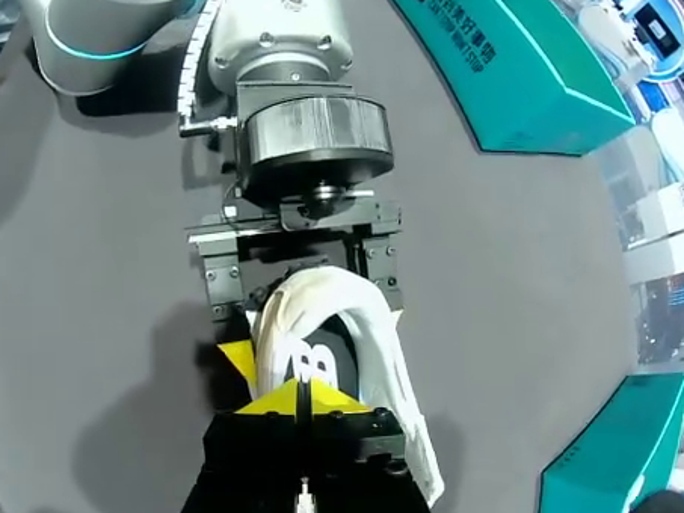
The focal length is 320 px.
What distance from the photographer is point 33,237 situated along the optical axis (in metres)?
0.179

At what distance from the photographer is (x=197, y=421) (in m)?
0.195

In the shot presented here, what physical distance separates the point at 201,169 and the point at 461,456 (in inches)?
13.92

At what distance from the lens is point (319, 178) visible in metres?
0.132

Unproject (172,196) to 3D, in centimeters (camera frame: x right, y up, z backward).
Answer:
(-13.4, 4.9, -22.9)

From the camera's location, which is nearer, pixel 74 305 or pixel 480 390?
pixel 74 305

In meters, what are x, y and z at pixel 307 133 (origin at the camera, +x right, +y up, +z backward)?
(-0.012, 0.046, -0.112)

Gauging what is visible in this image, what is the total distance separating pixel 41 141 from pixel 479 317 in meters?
0.470

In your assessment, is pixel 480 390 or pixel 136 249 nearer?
pixel 136 249

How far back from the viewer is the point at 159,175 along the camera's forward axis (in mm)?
229

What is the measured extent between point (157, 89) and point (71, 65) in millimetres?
106

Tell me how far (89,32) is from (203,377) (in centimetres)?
26.9

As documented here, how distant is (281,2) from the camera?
0.143m

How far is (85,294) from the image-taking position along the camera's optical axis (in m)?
0.189

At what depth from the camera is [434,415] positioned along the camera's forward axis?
0.825ft

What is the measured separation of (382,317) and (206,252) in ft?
0.330

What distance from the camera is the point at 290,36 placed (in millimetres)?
146

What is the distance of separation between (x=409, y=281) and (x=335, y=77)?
174 millimetres

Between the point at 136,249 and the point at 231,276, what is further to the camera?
the point at 136,249

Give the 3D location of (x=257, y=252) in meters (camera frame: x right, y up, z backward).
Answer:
(-0.064, 0.003, -0.239)

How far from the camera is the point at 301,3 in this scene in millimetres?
147
